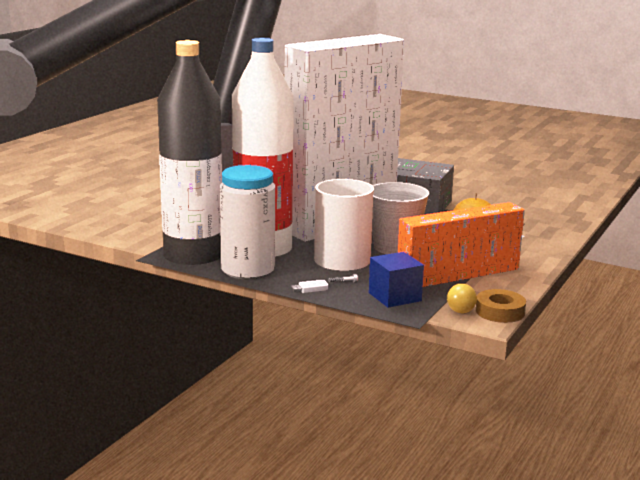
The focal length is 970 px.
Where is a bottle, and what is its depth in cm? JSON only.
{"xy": [190, 161], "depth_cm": 135.0}
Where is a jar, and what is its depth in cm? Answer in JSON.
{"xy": [247, 222], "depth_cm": 132.2}
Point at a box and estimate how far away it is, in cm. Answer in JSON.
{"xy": [342, 116], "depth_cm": 147.3}
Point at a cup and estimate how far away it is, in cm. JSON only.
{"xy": [394, 211], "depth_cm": 141.9}
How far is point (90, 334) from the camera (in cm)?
236.2
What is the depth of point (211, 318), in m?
2.85
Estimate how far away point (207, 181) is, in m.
1.37
